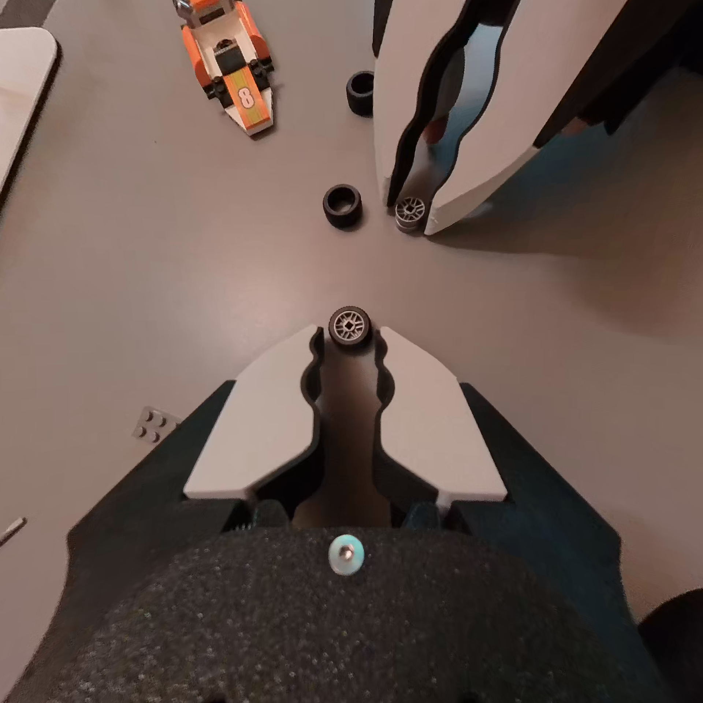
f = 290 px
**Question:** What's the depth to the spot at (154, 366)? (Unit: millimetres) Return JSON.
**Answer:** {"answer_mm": 160}

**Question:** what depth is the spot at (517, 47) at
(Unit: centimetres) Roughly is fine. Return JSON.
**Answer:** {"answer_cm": 9}

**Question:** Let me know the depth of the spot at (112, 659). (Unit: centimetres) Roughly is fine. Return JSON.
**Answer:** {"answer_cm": 4}

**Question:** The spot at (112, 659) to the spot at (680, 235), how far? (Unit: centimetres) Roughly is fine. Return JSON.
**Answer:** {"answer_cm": 23}

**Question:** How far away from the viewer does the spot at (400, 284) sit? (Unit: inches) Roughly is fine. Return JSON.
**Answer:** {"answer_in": 6}

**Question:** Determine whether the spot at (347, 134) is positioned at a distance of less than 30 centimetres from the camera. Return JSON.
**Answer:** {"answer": true}

